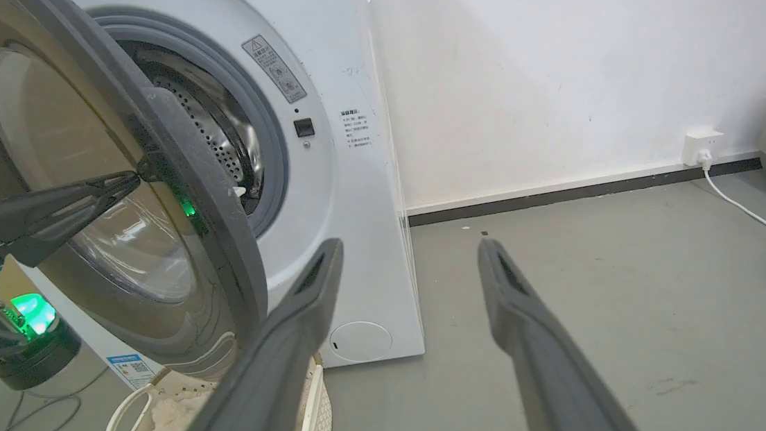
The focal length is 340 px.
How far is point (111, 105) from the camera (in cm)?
19.8
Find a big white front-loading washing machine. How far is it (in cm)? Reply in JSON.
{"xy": [253, 51], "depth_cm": 39.2}
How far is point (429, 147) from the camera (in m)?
0.980
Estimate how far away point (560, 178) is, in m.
1.054
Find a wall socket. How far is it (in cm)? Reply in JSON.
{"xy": [702, 139], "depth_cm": 97.8}
